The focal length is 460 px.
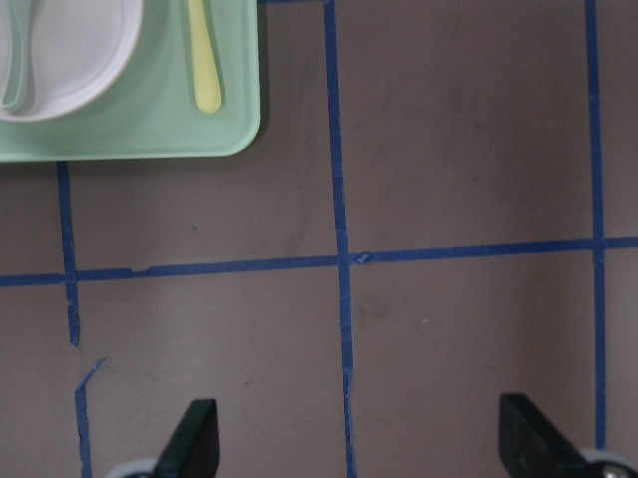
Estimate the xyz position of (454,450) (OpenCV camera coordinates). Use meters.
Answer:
(0.125, 0.197, 0.433)

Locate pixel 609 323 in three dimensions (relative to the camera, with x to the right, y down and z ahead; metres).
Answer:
(0.270, 0.077, 0.430)

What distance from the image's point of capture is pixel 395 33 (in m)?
0.409

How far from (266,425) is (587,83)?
1.402 ft

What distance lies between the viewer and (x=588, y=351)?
1.415ft

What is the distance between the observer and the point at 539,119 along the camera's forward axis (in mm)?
417

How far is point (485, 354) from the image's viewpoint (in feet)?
1.406

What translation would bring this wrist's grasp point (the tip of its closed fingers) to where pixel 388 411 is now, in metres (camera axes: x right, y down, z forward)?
(0.051, 0.101, 0.268)

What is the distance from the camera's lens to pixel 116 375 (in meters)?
0.418

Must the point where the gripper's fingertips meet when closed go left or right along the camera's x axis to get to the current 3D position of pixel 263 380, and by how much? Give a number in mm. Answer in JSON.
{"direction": "left", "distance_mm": 64}

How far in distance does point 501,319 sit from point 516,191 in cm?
11.8

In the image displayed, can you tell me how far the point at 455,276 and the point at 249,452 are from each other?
249 millimetres

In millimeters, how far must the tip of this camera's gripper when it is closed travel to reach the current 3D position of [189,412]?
56

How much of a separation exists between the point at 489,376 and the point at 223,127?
333 mm

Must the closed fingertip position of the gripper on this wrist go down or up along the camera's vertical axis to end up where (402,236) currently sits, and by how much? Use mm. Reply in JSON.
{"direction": "up", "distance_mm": 62}

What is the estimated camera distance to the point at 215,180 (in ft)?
1.350

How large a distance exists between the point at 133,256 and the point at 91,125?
0.393ft

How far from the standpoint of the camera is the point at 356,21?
0.407m

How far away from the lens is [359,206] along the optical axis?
0.417 meters

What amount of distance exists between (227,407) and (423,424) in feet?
0.595

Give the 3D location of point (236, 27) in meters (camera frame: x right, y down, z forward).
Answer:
(-0.073, -0.187, 0.404)

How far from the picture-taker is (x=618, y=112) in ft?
1.372
